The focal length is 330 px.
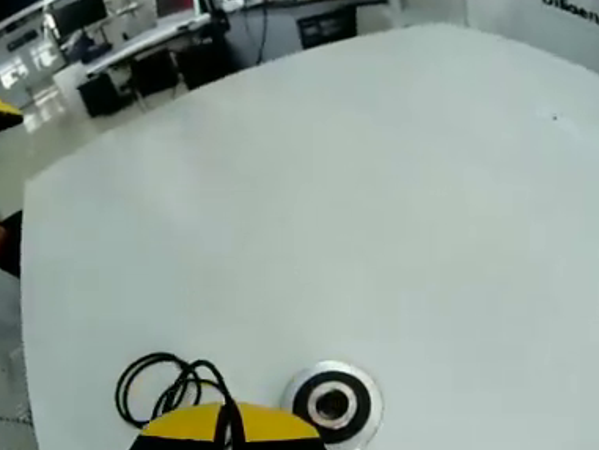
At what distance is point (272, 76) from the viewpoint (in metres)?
0.514

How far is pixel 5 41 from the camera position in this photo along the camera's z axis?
9.204 feet

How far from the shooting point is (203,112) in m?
0.430

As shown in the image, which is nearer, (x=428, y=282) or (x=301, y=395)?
(x=301, y=395)

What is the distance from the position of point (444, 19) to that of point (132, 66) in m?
3.093

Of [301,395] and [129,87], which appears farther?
[129,87]

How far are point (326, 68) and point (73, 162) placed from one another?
0.423 meters

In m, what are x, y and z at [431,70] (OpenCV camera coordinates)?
(0.224, -0.246, 0.469)

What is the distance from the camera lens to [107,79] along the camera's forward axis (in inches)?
114.13

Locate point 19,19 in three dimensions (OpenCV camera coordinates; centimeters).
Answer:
(-375.2, -312.4, 280.3)

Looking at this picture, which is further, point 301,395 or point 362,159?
point 362,159

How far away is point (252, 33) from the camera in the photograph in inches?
78.70

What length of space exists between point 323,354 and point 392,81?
1.331 feet

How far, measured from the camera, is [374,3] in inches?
71.62

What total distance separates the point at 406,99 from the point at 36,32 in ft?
17.650

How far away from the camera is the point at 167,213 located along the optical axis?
0.258 m

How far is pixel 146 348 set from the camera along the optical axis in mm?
163

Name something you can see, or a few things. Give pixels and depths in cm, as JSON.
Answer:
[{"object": "metal wheel", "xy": [334, 398], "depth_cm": 11.8}]
